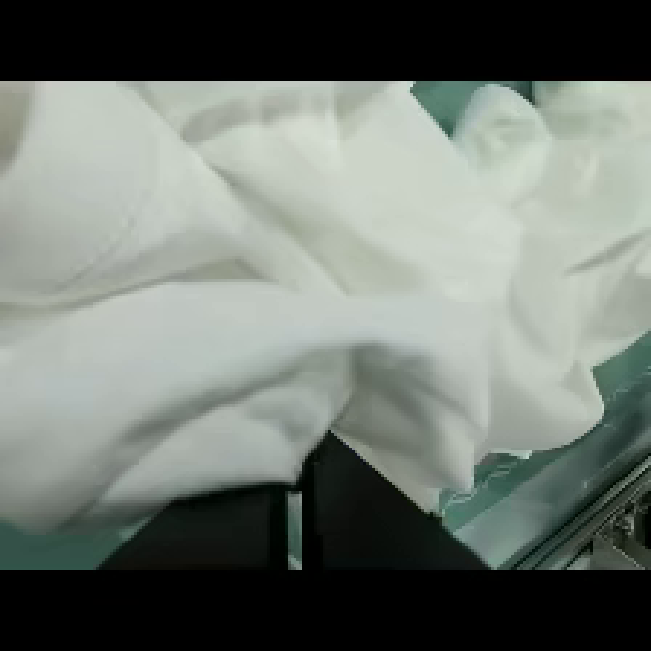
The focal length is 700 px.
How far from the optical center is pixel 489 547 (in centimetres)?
38.5

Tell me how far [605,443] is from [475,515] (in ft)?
0.46

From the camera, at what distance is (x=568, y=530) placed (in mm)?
446

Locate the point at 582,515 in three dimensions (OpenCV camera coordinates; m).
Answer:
(0.183, 0.117, 0.457)

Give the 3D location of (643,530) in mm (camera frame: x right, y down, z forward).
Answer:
(258, 147, 529)

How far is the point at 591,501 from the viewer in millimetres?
464

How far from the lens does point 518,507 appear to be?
39.9 cm

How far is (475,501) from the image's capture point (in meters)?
0.37

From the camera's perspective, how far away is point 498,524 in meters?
0.39

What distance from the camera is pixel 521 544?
0.41m

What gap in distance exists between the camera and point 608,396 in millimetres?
444

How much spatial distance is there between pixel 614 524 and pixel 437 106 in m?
0.36

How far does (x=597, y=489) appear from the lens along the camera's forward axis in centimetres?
46.4

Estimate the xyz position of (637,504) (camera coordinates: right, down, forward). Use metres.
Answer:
(0.244, 0.122, 0.509)

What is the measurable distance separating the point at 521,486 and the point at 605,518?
0.404 feet
